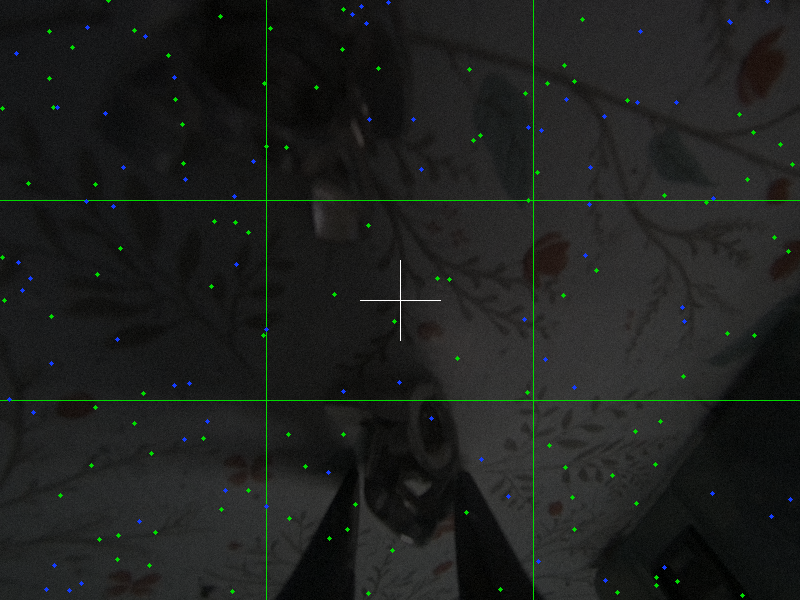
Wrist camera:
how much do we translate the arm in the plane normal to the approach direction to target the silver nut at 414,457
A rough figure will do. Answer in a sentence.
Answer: Adjust 2 mm to the right and 23 mm up.
